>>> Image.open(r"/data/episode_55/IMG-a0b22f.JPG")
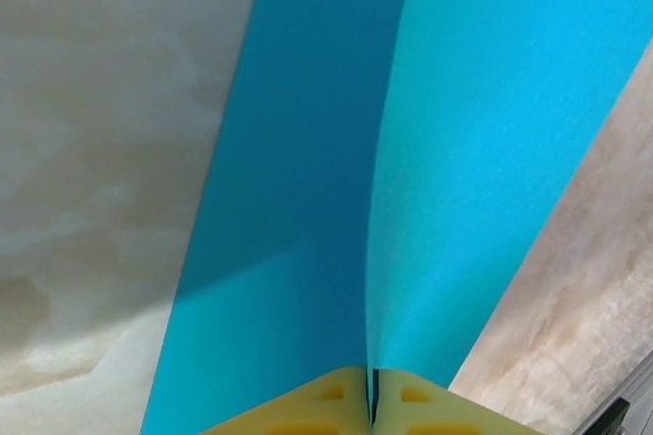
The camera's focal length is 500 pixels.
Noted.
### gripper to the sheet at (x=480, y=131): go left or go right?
The sheet at (x=480, y=131)? right.

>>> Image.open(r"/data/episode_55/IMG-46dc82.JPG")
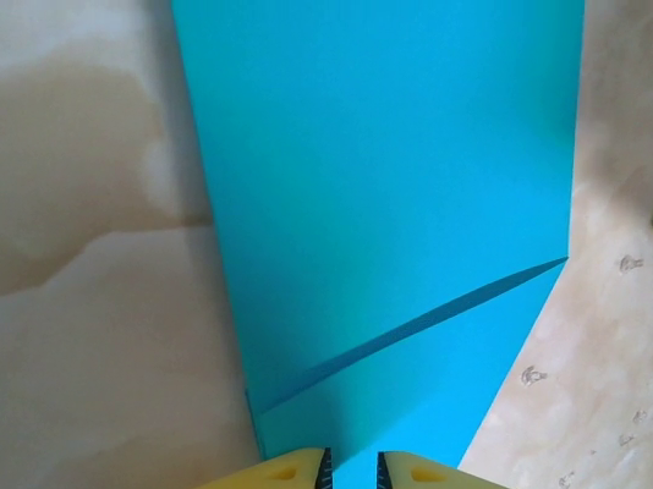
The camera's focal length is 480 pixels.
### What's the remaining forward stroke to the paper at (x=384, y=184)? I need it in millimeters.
Still 24mm.

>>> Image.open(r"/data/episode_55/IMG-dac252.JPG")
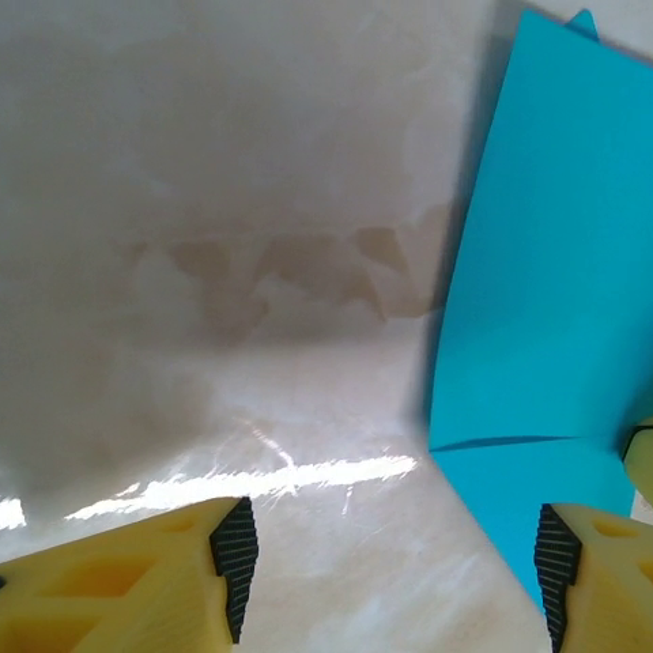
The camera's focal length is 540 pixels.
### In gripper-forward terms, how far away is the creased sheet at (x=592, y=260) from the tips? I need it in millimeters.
Still 69mm.

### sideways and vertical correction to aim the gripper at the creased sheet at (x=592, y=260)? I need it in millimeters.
53mm right and 26mm up, then it's aligned.

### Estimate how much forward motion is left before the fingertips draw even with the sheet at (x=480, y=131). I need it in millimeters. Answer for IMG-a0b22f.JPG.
Around 69mm to go.

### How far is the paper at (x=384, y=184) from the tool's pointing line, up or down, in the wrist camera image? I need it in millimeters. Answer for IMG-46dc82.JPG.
You need 51mm up.

